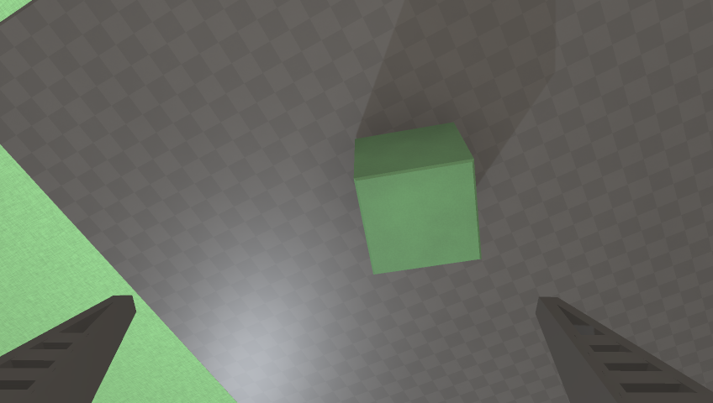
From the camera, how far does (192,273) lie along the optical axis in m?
0.342

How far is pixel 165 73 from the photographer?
27.7cm

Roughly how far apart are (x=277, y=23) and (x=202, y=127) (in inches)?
3.08

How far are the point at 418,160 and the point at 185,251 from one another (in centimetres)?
18.3

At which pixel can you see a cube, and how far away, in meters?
[417,198], 0.245 meters

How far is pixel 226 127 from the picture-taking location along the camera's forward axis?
0.292 m

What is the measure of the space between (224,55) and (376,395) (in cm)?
29.0

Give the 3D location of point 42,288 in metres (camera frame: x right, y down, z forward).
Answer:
(-0.891, 0.247, 1.359)

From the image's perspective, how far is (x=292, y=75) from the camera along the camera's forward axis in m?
0.277

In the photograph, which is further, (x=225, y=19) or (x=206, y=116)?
(x=206, y=116)

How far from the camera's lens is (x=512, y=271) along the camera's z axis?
1.112 feet

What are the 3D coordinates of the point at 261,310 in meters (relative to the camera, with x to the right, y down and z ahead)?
(-0.070, 0.081, 0.357)

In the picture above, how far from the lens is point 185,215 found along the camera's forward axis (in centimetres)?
32.0

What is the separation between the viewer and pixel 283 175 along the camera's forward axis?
0.306 meters

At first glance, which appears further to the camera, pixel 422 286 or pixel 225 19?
pixel 422 286

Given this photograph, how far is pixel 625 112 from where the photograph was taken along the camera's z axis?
28.5cm

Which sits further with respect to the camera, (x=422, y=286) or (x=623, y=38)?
(x=422, y=286)

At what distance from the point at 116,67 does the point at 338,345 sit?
0.807 ft
